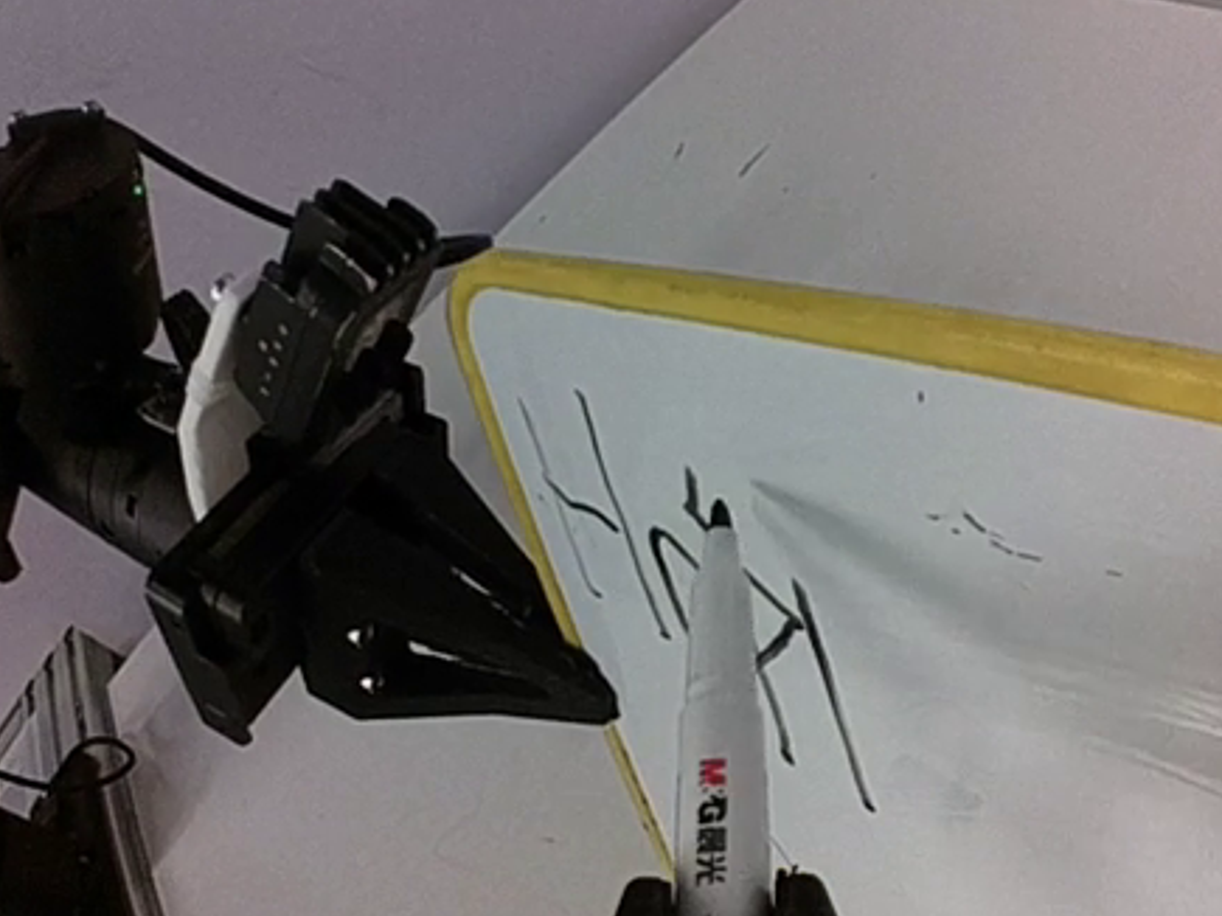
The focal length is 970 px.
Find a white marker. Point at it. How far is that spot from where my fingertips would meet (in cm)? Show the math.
Where the fingertips would meet: pixel (749, 907), depth: about 9.4 cm
White marker: pixel (717, 703), depth: about 11.3 cm
Forward = object depth - fingertip depth = 11.3 - 9.4 = 1.9 cm
Right of the fingertips: about -0.4 cm
Down from the fingertips: about -1.8 cm
Straight-line distance = sqrt(forward^2 + right^2 + down^2) = sqrt(1.9^2 + (-0.4)^2 + (-1.8)^2) = 2.6 cm
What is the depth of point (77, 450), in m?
0.232
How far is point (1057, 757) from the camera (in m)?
0.129
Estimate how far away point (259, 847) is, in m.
0.398
